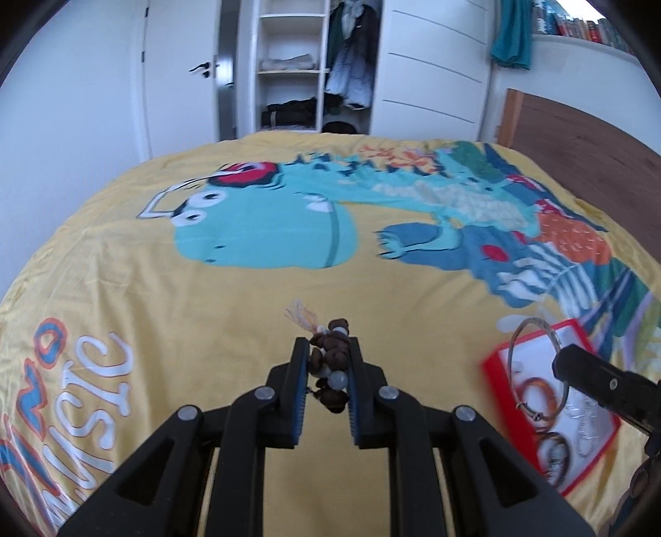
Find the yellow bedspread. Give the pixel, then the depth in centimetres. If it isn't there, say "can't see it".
x=206, y=298, 28.8 centimetres

